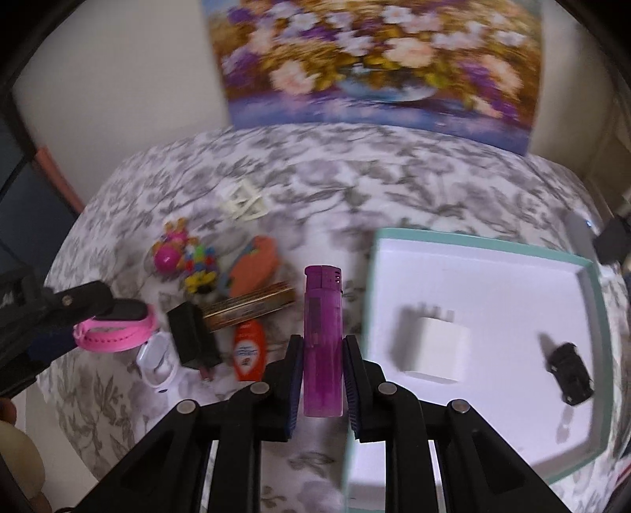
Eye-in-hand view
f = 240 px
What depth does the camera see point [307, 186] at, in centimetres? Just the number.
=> 29.8
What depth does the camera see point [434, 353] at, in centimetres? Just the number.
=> 14.4
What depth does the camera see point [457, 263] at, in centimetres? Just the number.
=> 20.8
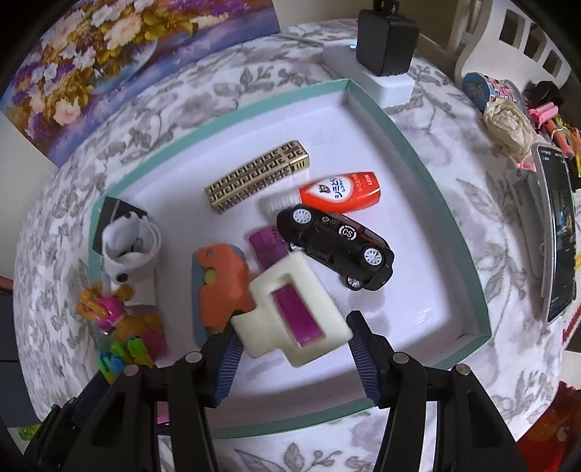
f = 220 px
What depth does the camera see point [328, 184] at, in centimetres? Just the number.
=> 13.6
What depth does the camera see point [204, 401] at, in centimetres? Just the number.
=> 6.3
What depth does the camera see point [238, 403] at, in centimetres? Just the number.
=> 13.4
